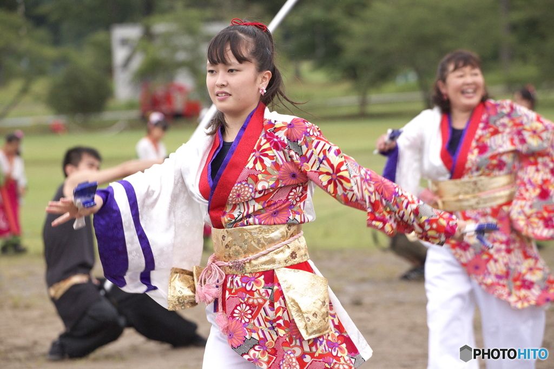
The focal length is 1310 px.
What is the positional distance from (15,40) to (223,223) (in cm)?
3598

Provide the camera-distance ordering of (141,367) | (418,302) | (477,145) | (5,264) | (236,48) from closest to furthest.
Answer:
(236,48) → (477,145) → (141,367) → (418,302) → (5,264)

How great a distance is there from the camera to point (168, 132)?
179ft

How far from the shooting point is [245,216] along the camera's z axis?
4820 mm

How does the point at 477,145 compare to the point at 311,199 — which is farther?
the point at 477,145

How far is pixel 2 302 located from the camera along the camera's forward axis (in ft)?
39.4

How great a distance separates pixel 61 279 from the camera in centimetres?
859

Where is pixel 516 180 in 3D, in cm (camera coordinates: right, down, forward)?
(133, -2, 730)

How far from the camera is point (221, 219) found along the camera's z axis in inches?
193

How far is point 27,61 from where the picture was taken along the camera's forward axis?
42281 mm

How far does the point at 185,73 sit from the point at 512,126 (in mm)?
52017

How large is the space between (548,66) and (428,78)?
8.21 m

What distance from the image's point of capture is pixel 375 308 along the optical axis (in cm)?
1113

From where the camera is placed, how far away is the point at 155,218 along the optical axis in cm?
523

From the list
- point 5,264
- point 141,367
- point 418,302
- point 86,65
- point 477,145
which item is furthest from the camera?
point 86,65

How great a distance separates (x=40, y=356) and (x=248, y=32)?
4.83 meters

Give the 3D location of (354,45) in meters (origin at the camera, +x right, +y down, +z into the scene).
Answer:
(3.19, -5.75, 54.37)

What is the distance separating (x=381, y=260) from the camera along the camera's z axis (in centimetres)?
1509

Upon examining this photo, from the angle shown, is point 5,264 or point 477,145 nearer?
point 477,145

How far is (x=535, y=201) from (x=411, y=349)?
2.15m

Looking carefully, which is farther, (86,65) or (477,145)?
(86,65)

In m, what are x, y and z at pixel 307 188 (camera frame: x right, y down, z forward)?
(0.11, 0.01, 4.94)

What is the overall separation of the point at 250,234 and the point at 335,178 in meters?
0.38
